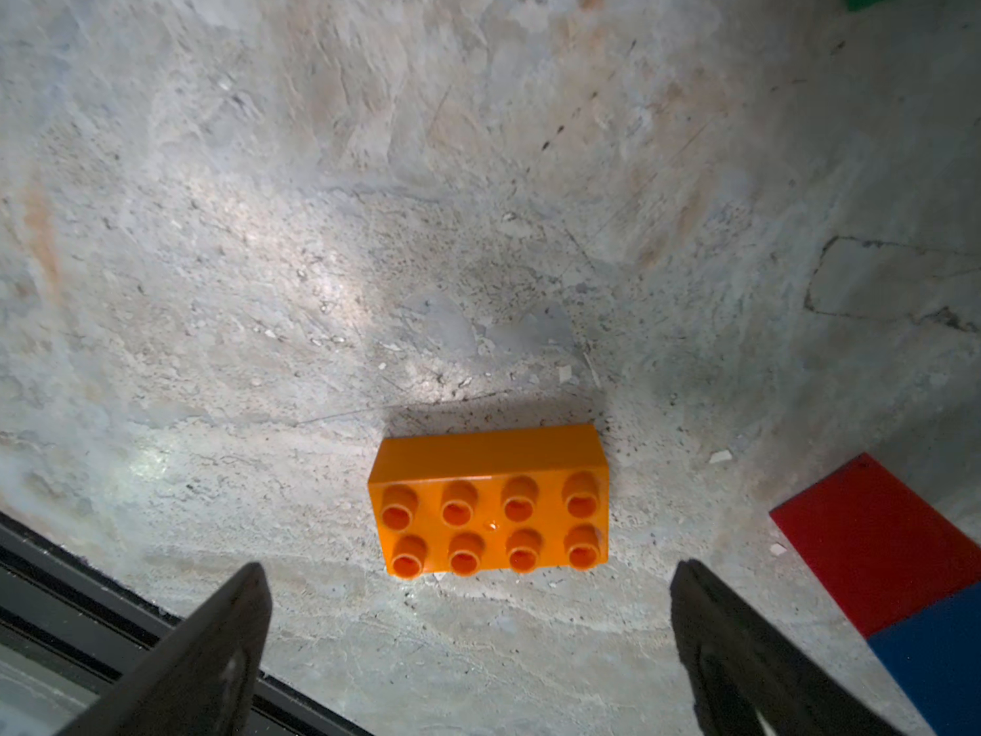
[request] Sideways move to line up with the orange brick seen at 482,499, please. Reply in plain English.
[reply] The sideways correction needed to align the end effector with the orange brick seen at 482,499 is 0.5 cm right.
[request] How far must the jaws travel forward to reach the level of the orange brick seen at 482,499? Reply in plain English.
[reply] The along-axis distance from the fingertips to the orange brick seen at 482,499 works out to 2.6 cm.
